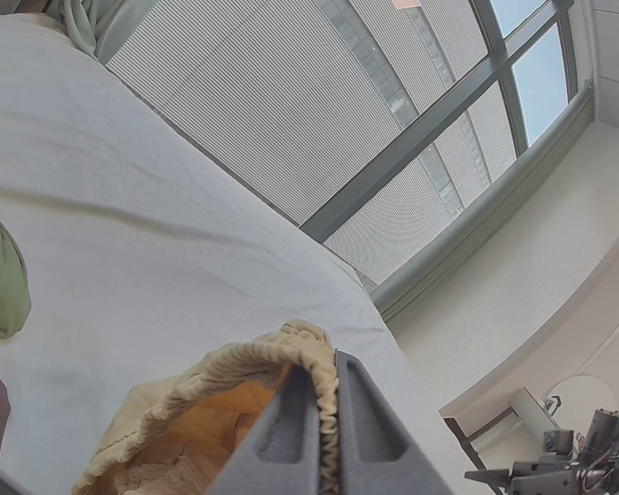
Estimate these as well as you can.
The front-to-back separation from the surface at (x=306, y=235) back to the surface at (x=485, y=252) is 0.5 metres.
From where the picture was taken, the surface at (x=276, y=160) is about 1.3 metres away.
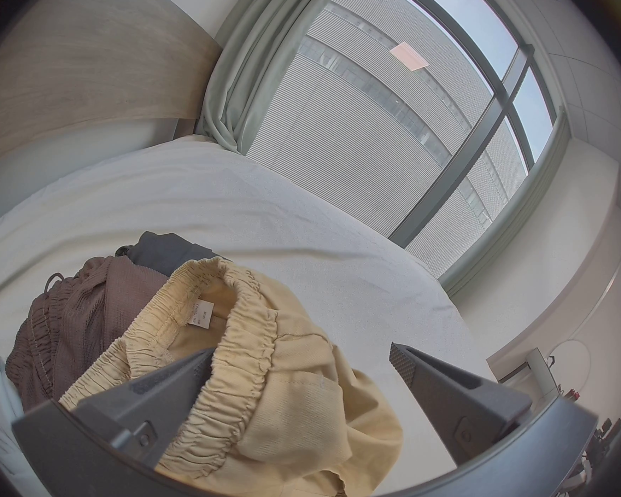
The front-to-back separation from the surface at (x=222, y=125) back to the surface at (x=413, y=240) is 0.6 metres.
From where the picture was taken, the surface at (x=357, y=239) is about 0.8 metres away.
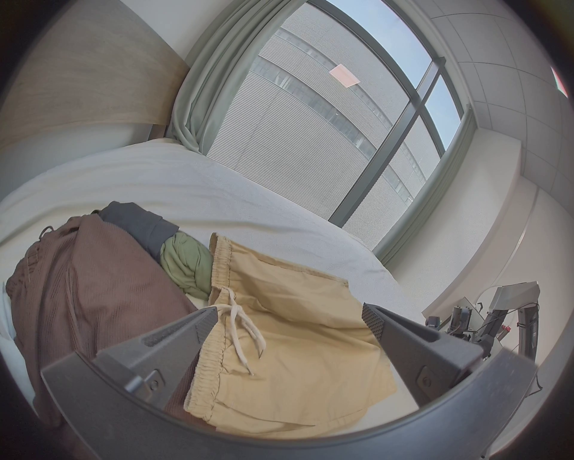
The front-to-back separation from the surface at (x=246, y=159) back to the surface at (x=414, y=232) is 0.6 metres.
From where the picture was taken, the surface at (x=178, y=192) is about 0.4 metres away.
